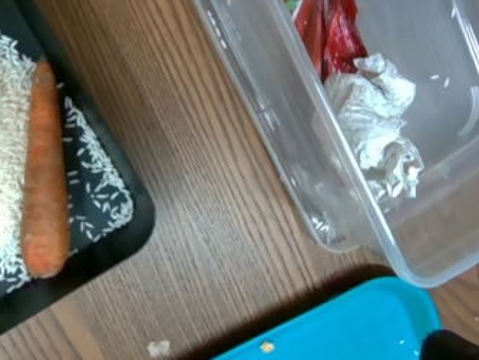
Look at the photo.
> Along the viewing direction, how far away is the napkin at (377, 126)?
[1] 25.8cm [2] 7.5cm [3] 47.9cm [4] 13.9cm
[1] 25.8cm
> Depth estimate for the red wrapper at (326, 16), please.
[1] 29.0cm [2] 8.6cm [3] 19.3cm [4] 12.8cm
[1] 29.0cm
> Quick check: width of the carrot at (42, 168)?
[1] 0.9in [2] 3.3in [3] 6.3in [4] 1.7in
[1] 0.9in
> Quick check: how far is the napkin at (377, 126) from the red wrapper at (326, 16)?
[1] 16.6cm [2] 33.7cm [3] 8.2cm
[3] 8.2cm
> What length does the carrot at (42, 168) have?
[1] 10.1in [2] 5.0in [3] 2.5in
[2] 5.0in
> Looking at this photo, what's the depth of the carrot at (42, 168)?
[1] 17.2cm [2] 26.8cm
[2] 26.8cm
